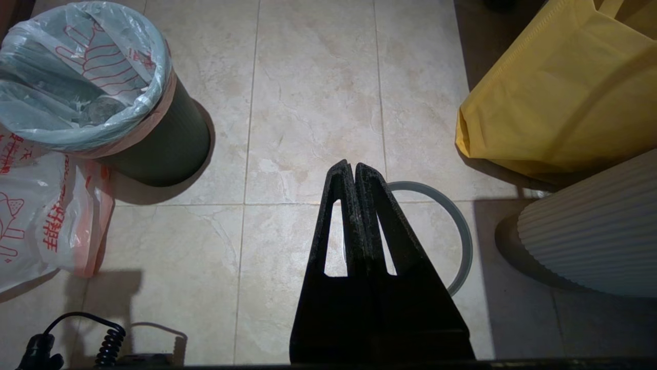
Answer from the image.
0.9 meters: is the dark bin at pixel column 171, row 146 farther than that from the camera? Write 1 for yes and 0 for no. 0
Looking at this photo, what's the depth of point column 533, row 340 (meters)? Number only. 0.613
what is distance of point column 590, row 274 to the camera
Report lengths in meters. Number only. 0.486
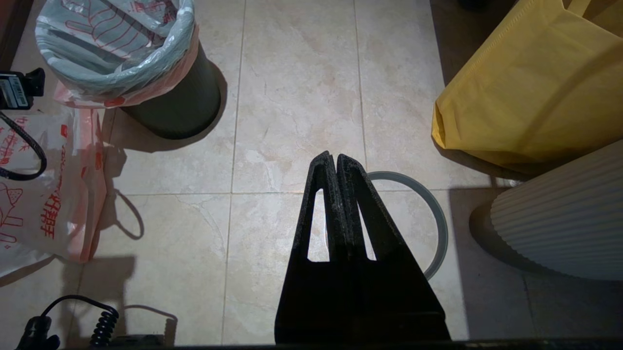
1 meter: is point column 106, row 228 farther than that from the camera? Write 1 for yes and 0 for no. 0
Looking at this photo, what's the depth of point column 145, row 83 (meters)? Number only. 0.508
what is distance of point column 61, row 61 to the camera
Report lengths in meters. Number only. 0.529
